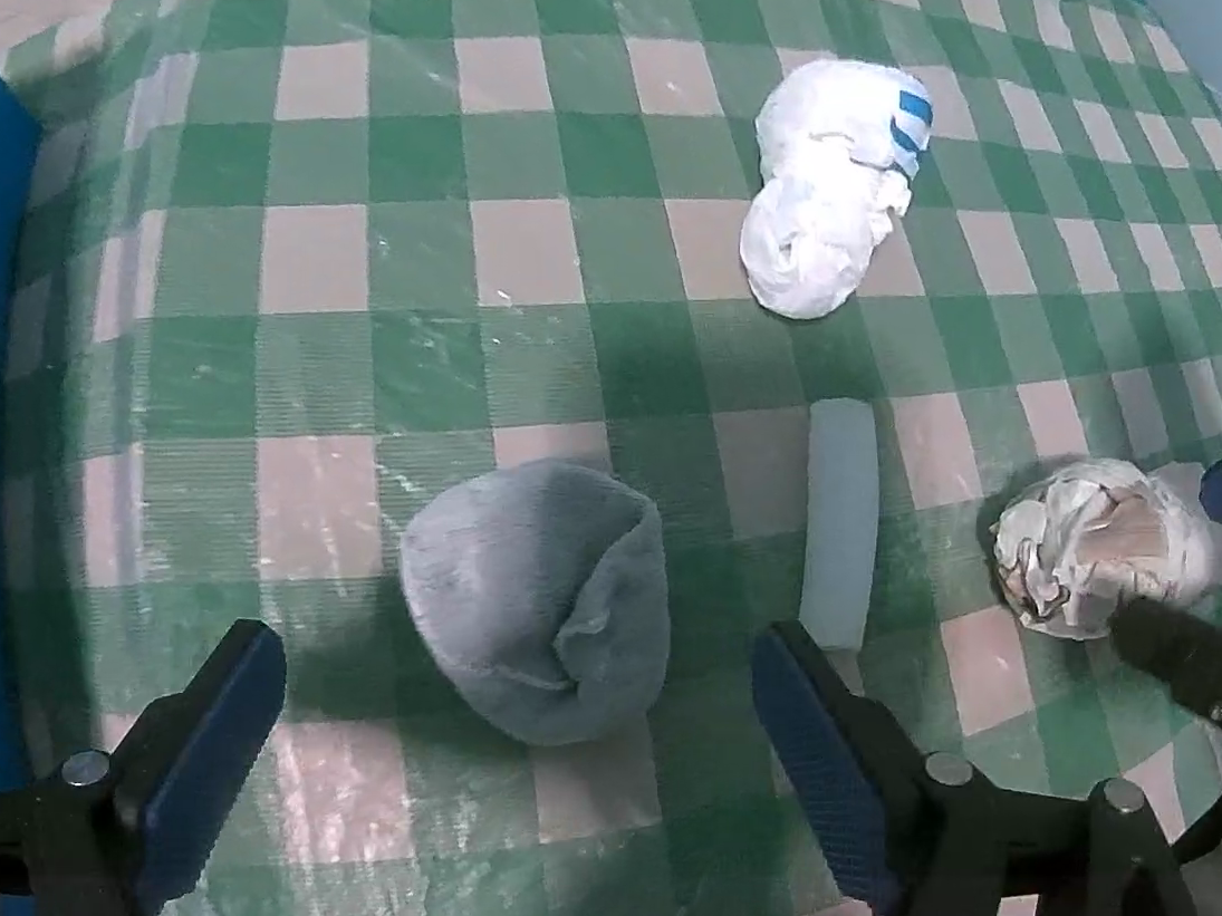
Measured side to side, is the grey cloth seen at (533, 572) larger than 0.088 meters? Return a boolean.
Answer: false
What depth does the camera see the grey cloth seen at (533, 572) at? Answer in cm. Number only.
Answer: 12.2
